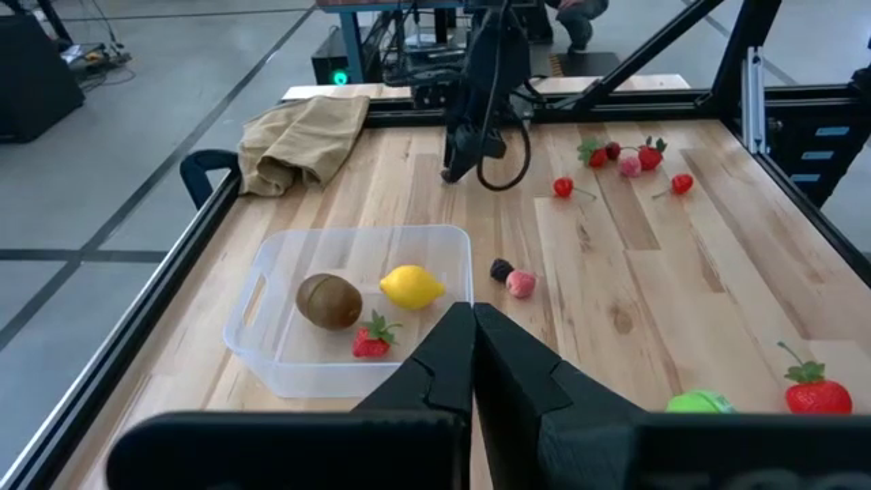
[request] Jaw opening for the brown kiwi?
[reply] roughly 0.063 m
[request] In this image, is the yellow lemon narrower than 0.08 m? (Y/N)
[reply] Y
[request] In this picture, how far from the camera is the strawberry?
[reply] About 0.415 m from the camera.
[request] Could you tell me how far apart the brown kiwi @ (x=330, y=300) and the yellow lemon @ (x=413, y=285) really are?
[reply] Somewhere around 0.079 m.
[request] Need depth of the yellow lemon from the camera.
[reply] Its depth is about 0.427 m.
